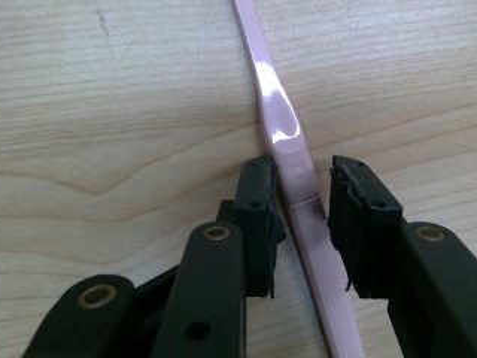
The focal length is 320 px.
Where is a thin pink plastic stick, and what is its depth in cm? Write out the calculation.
Location: (286, 140)
Endpoints: (281, 183), (314, 173)
Size in the image = √((314 − 281)² + (183 − 173)²) = 34 px
True size ≈ 1.0 cm
Distance = focal length × true size / size in the image = 320 × 1.0 / 34 = 9.4 cm
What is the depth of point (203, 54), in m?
0.099
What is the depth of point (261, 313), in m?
0.118
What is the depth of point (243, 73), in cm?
10.2
